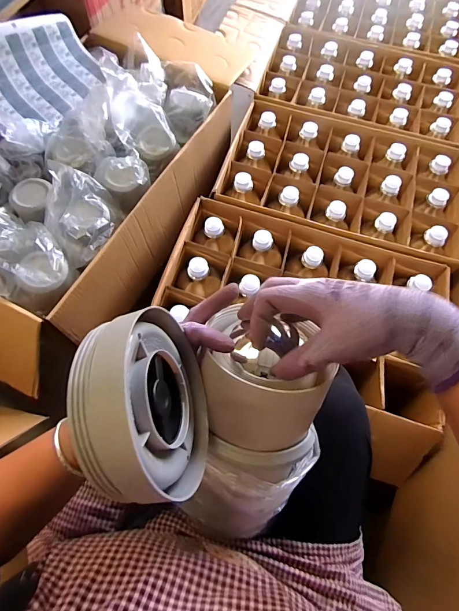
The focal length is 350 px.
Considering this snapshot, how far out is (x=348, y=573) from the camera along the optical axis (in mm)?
430

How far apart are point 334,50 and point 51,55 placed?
814mm

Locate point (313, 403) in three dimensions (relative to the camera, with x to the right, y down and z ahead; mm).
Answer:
(82, 96, 342)

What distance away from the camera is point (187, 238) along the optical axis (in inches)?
31.22

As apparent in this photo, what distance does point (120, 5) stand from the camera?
3.655 ft

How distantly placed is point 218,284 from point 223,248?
11.2cm

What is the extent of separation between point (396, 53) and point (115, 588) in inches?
56.24

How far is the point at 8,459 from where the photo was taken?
1.141 feet

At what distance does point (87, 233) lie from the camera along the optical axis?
27.77 inches

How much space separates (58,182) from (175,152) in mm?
293

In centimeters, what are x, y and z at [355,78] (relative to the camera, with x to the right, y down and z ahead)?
(38.6, -69.3, 107.3)

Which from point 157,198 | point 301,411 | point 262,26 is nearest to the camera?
point 301,411

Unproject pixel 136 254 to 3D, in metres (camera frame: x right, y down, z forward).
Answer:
(-0.207, -0.113, 0.779)

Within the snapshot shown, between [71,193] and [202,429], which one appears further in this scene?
[71,193]

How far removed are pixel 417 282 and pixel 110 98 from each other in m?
0.777

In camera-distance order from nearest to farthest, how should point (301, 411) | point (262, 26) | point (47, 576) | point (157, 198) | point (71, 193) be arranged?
point (47, 576), point (301, 411), point (71, 193), point (157, 198), point (262, 26)

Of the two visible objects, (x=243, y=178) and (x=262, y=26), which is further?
(x=262, y=26)

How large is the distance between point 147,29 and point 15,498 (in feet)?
3.758

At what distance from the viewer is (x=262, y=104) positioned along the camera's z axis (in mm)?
978

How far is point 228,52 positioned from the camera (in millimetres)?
1010

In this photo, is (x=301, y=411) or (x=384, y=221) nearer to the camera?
(x=301, y=411)

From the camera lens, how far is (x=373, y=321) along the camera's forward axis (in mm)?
263

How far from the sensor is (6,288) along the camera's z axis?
2.090 ft
